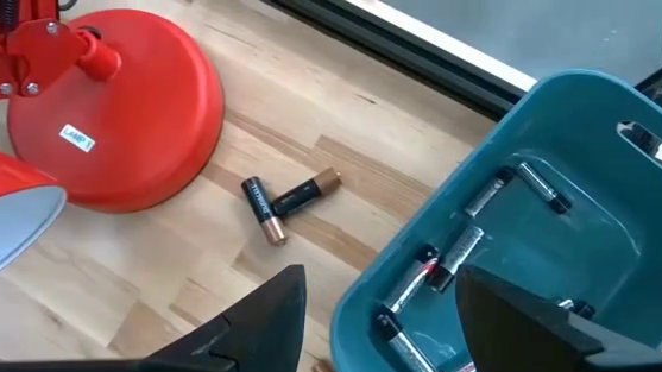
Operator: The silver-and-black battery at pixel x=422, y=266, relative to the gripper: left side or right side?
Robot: right
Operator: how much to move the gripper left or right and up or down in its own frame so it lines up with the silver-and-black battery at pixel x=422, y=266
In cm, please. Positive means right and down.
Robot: (3.9, 6.7)
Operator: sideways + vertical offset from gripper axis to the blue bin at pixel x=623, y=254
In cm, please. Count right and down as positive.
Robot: (17.7, 6.1)
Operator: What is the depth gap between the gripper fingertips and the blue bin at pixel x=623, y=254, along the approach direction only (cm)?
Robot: 13.9
